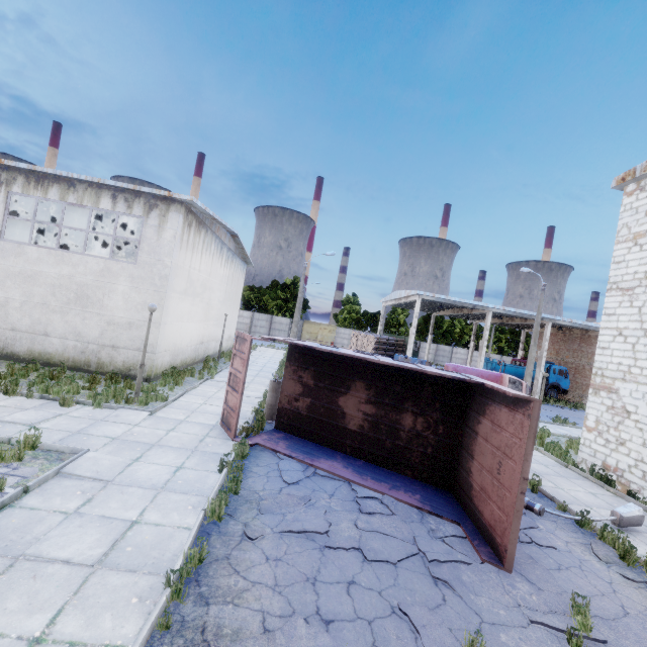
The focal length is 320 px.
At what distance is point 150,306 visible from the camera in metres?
11.0

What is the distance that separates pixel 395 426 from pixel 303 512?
3.55 meters

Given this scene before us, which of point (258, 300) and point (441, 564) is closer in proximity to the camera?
point (441, 564)

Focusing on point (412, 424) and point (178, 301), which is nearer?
point (412, 424)

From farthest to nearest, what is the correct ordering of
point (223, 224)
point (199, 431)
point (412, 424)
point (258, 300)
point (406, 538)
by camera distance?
point (258, 300) → point (223, 224) → point (199, 431) → point (412, 424) → point (406, 538)

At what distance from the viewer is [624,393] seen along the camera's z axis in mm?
11156

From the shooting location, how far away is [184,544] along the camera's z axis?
509 cm

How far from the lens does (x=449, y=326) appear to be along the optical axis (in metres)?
61.0

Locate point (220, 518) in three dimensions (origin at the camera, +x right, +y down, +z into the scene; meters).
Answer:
(-1.82, 3.44, 5.72)

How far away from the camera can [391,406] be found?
9.03 meters

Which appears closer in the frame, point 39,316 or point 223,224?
point 39,316

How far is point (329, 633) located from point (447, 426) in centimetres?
549

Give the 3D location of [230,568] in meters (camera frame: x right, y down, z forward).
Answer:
(-1.36, 3.62, 4.77)

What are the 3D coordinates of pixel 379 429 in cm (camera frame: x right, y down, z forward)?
(158, 298, 913)

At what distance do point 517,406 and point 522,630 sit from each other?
327 centimetres

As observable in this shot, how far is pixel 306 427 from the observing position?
399 inches

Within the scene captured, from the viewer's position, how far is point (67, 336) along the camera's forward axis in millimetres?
13680

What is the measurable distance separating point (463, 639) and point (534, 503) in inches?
203

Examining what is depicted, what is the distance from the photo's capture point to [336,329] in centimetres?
5628

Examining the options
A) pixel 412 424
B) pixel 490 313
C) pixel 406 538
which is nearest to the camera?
pixel 406 538

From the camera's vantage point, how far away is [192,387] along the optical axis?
14031 millimetres

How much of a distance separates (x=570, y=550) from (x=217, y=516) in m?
7.27

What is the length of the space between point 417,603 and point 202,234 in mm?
17128
